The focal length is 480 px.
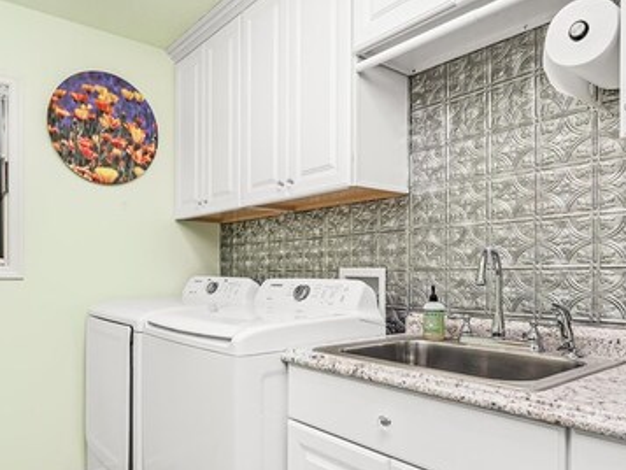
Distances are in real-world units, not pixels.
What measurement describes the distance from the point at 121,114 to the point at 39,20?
58cm

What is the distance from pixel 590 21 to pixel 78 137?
223 cm

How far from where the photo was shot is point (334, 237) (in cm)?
227

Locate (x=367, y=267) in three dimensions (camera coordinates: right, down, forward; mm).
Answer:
(223, 147, 2108)

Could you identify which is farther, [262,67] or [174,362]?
[262,67]

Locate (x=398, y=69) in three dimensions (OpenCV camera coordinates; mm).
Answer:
(313, -620, 1932)

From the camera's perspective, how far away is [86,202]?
97.8 inches

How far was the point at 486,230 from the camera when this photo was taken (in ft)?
5.67

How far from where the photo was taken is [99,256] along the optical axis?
2504 millimetres

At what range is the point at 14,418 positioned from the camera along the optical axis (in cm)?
216

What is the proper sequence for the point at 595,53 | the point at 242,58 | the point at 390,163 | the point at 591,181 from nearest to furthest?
the point at 595,53 → the point at 591,181 → the point at 390,163 → the point at 242,58

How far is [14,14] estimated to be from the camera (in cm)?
232

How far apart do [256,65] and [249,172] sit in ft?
1.54

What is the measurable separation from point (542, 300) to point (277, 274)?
1327 millimetres

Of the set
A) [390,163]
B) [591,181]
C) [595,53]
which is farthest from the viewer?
[390,163]

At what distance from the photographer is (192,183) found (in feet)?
8.65

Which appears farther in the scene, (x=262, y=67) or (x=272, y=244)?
(x=272, y=244)

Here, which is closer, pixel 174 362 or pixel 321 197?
pixel 174 362

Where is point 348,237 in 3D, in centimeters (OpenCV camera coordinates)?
(15, 2, 221)

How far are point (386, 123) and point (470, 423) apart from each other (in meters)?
1.19

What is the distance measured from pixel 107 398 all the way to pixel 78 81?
1.63 m

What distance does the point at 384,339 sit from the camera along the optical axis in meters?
1.70

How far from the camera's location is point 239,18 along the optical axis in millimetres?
2322
